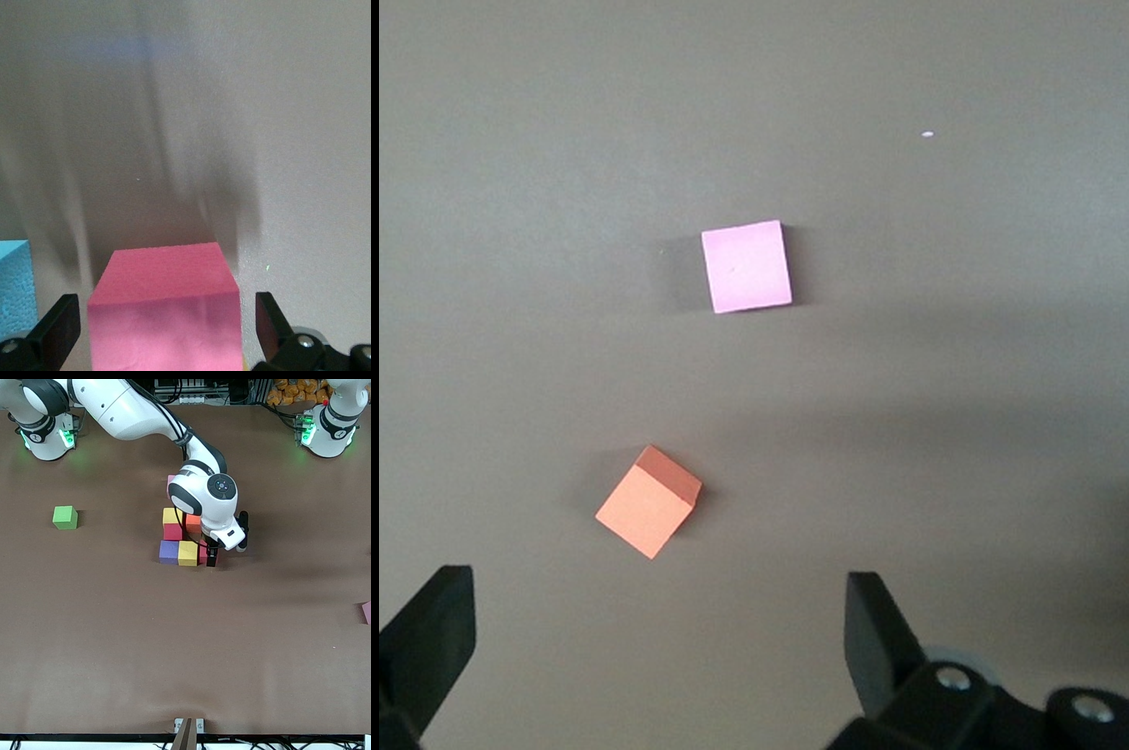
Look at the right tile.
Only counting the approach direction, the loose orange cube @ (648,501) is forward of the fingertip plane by 13.6 in.
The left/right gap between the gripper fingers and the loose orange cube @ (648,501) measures 1.3 in left.
